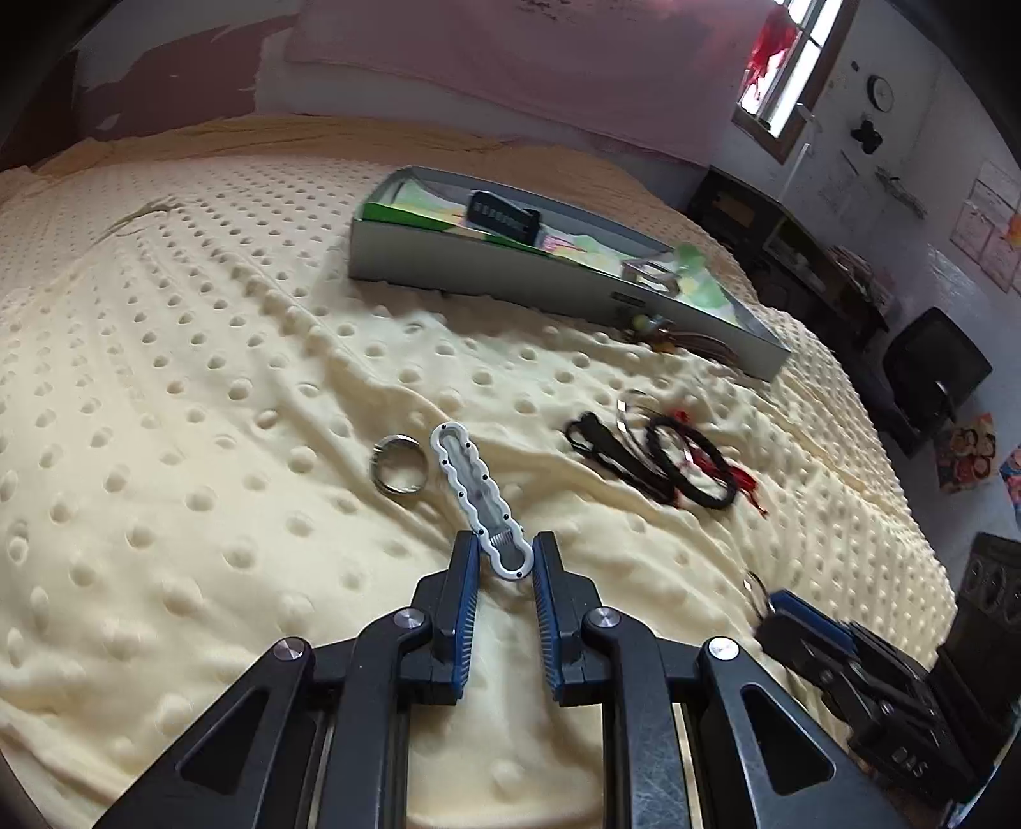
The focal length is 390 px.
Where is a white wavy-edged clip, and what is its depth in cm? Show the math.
Position in the image: (466, 470)
Opposite edges: (463, 511), (499, 491)
Size in pixels = sqrt((499 - 463)**2 + (511 - 491)**2) = 41 px
Real size ~ 1.3 cm
Distance from the camera = focal length * real size / size in pixels = 390 * 1.3 / 41 = 12.4 cm
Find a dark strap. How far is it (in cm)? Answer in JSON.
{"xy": [661, 421], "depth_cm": 18.1}
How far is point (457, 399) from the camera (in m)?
0.147
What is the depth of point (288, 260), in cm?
18.6
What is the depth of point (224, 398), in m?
0.122
